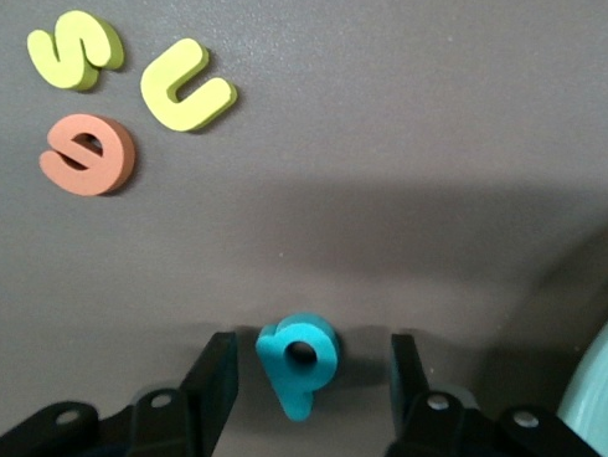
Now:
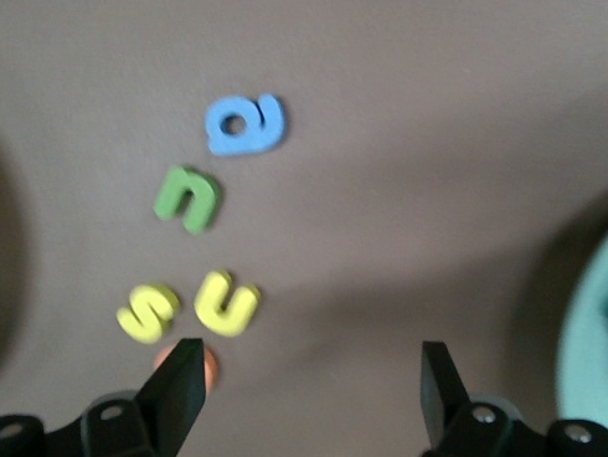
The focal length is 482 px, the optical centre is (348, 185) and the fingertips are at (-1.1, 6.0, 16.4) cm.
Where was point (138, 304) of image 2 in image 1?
[65, 36]
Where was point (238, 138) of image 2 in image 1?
out of view
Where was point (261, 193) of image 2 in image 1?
out of view
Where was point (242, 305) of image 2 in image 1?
[205, 102]
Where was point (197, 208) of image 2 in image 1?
out of view
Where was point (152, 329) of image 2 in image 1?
[70, 72]
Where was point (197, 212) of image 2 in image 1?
out of view
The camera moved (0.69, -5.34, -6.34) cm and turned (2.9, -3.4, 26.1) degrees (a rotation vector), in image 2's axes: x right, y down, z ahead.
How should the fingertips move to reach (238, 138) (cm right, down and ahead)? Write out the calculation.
Match in image 1: out of view, so can't triangulate
Depth ≈ 20.6 cm
Right of the camera = (x - centre x) * depth / focal length = (238 - 348) * 20.6 / 482 = -4.7 cm
Down from the camera = (y - centre y) * depth / focal length = (138 - 185) * 20.6 / 482 = -2.0 cm
From the fingertips = (right, down, depth) - fingertips = (-4.7, -2.0, 20.6) - (-1.1, 6.0, 16.4) = (-3.6, -8.0, 4.2) cm
If I closed now, would that point be between the fingertips? no
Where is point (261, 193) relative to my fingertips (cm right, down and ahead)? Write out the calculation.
Match in image 1: out of view, so can't triangulate
Depth ≈ 21.6 cm
Right of the camera = (x - centre x) * depth / focal length = (261 - 348) * 21.6 / 482 = -3.9 cm
Down from the camera = (y - centre y) * depth / focal length = (193 - 185) * 21.6 / 482 = 0.4 cm
From the fingertips = (right, down, depth) - fingertips = (-3.9, 0.4, 21.6) - (-1.1, 6.0, 16.4) = (-2.8, -5.6, 5.2) cm
If I closed now, would that point be between the fingertips? no
